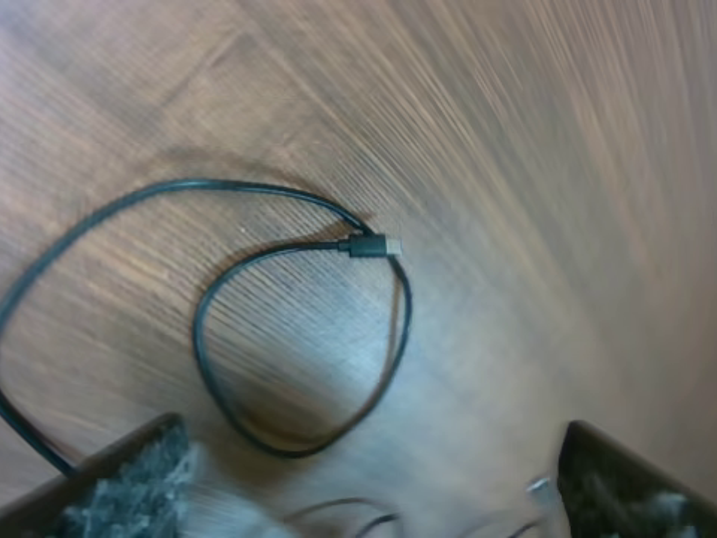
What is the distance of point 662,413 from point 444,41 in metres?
0.430

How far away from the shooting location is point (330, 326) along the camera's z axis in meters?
0.228

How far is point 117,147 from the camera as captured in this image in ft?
0.528

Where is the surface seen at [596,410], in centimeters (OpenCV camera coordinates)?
(19.4, 11.5, 38.4)

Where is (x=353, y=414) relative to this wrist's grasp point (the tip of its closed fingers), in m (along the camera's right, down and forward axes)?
(-0.006, 0.043, 0.161)

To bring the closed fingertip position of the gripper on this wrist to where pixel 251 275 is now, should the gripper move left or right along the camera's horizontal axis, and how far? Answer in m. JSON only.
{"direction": "left", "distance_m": 0.047}

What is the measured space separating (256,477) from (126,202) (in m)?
0.148

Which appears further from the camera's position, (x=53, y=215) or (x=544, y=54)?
(x=544, y=54)

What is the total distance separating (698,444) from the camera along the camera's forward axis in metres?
0.533

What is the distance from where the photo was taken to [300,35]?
0.174 meters

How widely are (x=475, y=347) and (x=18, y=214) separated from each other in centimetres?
22.6

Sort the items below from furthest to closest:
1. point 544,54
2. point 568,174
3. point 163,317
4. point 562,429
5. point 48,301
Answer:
1. point 562,429
2. point 568,174
3. point 544,54
4. point 163,317
5. point 48,301

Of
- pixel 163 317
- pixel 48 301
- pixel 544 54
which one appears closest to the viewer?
pixel 48 301

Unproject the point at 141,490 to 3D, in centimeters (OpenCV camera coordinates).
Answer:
(-3.4, 3.5, 7.7)

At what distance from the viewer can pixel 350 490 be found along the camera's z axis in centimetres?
27.7

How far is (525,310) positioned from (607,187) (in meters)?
0.089

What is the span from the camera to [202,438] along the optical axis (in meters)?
0.218

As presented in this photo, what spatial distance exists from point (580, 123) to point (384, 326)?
152 mm

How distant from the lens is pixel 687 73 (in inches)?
11.12

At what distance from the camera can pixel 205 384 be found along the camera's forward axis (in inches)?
8.20

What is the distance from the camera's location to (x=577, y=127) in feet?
0.839

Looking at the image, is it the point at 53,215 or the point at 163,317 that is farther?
the point at 163,317

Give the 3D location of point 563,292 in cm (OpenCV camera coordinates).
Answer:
(13.2, 1.5, 30.4)

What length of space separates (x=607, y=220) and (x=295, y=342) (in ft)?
0.690

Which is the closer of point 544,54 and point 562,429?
point 544,54

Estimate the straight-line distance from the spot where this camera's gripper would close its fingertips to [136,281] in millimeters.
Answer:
123

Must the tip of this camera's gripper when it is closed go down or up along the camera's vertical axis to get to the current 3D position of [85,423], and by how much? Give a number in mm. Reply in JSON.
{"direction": "down", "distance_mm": 26}
